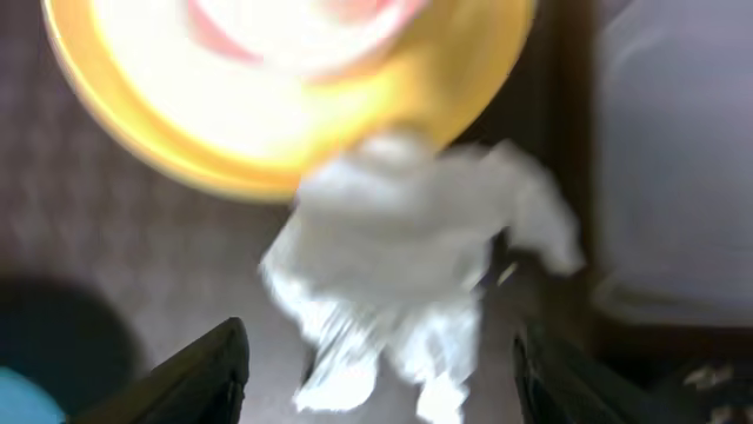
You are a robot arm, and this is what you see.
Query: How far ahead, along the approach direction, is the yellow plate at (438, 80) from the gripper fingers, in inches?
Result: about 3.5 inches
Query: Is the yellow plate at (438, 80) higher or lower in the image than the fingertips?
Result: higher
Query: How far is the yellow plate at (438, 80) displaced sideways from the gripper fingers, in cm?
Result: 2.6 centimeters right
